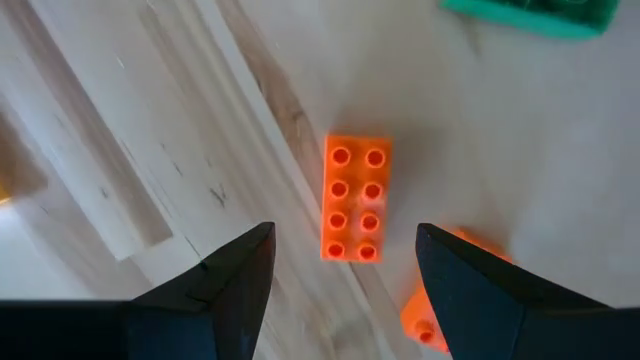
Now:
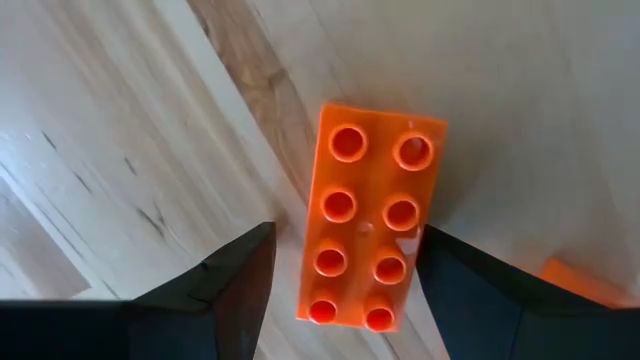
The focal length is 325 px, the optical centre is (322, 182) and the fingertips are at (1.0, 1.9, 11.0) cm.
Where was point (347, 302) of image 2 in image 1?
[349, 244]
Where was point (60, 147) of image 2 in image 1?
[168, 148]
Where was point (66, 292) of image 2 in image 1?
[158, 237]
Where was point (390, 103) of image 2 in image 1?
[361, 131]
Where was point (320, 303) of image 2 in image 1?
[333, 246]
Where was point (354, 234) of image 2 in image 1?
[348, 205]
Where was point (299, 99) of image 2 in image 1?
[310, 127]
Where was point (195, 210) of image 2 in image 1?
[244, 190]
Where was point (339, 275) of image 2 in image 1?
[343, 228]
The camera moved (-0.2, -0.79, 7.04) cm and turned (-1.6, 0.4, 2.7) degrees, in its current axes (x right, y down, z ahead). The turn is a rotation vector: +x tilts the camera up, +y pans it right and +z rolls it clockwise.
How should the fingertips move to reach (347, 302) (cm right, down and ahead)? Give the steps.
Same point in image 1: (349, 244)
Lens distortion: small
Without the rotation = (349, 244) rotated by (1.6, -0.4, -2.7) degrees = (349, 233)
Parallax in y = 233 - 302 = -69 px
Pixels from centre = 233 - 182 = 51 px
Depth = (focal length * move down - pixels from centre * move ahead) / parallax = (325 * (-0.79) - 51 * 7.04) / (-69) = (-256.75 - 359.04) / (-69) = -615.79 / (-69) = 8.9 cm
Right of the camera = (x - centre x) * depth / focal length = (347 - 322) * 8.9 / 325 = 0.7 cm
Down from the camera = (y - centre y) * depth / focal length = (302 - 182) * 8.9 / 325 = 3.3 cm
From the fingertips = (right, down, depth) - fingertips = (0.7, 3.3, 8.9) - (1.0, 1.9, 11.0) = (-0.3, 1.4, -2.1) cm
Would the fingertips close on that exact spot? yes
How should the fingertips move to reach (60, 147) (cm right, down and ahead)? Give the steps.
Same point in image 1: (168, 148)
Lens distortion: small
Without the rotation = (168, 148) rotated by (1.6, -0.4, -2.7) degrees = (163, 146)
Parallax in x = 163 - 60 = 103 px
Pixels from centre = 163 - 322 = -159 px
Depth = (focal length * move right - pixels from centre * move ahead) / parallax = (325 * (-0.2) - (-159) * 7.04) / 103 = (-65 - (-1119.36)) / 103 = 1054.36 / 103 = 10.2 cm
Right of the camera = (x - centre x) * depth / focal length = (60 - 322) * 10.2 / 325 = -8.2 cm
Down from the camera = (y - centre y) * depth / focal length = (147 - 182) * 10.2 / 325 = -1.1 cm
From the fingertips = (right, down, depth) - fingertips = (-8.2, -1.1, 10.2) - (1.0, 1.9, 11.0) = (-9.2, -3.0, -0.8) cm
Would the fingertips close on that exact spot? no
